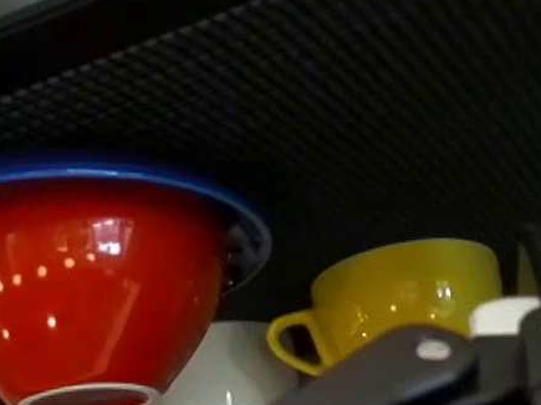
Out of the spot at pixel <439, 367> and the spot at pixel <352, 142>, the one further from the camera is the spot at pixel <352, 142>.
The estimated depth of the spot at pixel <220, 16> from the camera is twenty-four centimetres.
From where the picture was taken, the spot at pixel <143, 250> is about twenty-nine centimetres away.
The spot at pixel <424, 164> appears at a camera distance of thirty-three centimetres.
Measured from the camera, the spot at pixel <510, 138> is thirty-two centimetres away.
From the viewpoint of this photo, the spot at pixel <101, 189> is twenty-eight centimetres away.
